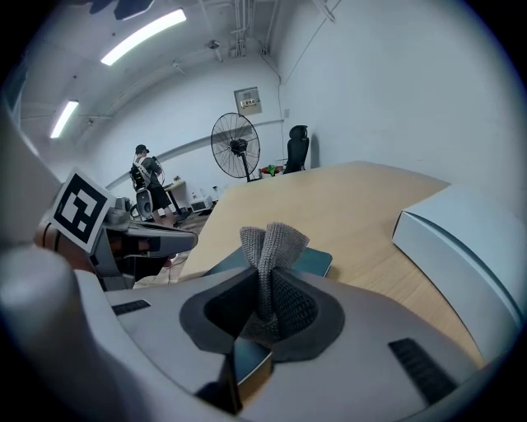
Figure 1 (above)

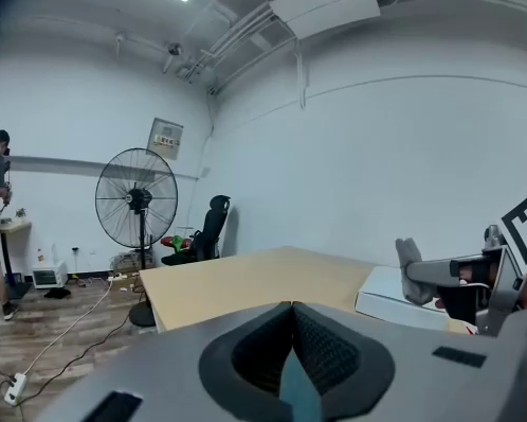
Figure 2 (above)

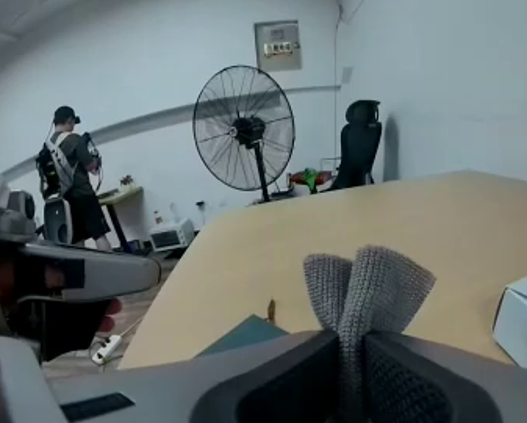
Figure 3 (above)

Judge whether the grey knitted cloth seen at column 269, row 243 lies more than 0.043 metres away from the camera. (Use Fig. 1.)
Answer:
yes
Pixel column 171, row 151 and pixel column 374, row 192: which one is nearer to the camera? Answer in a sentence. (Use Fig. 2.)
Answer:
Comparing pixel column 171, row 151 with pixel column 374, row 192, the nearer to the camera is pixel column 374, row 192.
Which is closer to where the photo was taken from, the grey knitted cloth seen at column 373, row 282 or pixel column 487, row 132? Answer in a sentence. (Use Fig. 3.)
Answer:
Comparing how far the grey knitted cloth seen at column 373, row 282 and pixel column 487, row 132 are from the camera, the nearer is the grey knitted cloth seen at column 373, row 282.
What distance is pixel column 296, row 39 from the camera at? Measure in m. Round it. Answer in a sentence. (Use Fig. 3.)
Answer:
The distance from the camera to pixel column 296, row 39 is 2.2 metres.
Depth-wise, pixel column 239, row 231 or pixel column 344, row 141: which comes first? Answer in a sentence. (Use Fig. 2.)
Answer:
Between pixel column 344, row 141 and pixel column 239, row 231, the nearer to the camera turns out to be pixel column 344, row 141.
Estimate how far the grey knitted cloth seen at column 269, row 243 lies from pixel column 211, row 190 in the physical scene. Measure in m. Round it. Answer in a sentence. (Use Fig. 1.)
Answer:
The distance separating pixel column 211, row 190 and the grey knitted cloth seen at column 269, row 243 is roughly 2.9 metres.
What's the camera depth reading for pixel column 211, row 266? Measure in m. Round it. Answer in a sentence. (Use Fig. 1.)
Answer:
The distance from the camera to pixel column 211, row 266 comes out to 0.2 metres.
